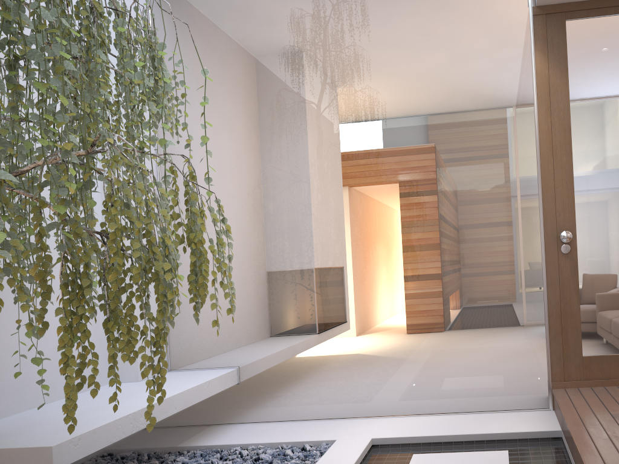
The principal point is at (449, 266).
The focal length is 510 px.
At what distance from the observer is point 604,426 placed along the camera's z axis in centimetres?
250

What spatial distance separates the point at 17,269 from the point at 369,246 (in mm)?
2216

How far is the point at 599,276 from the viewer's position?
3.25 meters

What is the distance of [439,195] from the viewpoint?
333 centimetres

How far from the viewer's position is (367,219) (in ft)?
11.1

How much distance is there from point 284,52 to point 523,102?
164cm

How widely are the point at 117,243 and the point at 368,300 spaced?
84.0 inches

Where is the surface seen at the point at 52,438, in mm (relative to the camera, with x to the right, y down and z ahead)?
(-1646, 716, 2107)

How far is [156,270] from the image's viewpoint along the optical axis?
56.0 inches

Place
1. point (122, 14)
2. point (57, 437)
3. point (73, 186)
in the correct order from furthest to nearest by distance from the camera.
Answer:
1. point (57, 437)
2. point (122, 14)
3. point (73, 186)

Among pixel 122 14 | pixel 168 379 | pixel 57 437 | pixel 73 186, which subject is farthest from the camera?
pixel 168 379

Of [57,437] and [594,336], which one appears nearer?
[57,437]

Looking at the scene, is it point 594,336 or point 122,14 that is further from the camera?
point 594,336

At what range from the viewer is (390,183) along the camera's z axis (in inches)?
132

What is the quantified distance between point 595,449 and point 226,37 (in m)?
3.44

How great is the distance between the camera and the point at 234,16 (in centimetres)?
343

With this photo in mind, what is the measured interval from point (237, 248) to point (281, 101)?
1.03 m

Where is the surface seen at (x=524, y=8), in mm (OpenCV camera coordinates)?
(430, -1662, 3270)

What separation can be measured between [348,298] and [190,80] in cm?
186

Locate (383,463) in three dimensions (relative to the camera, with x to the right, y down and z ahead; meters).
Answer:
(-0.35, 1.05, 2.72)

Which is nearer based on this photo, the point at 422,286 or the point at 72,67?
the point at 72,67

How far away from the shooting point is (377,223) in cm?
337

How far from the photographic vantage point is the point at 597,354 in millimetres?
3261
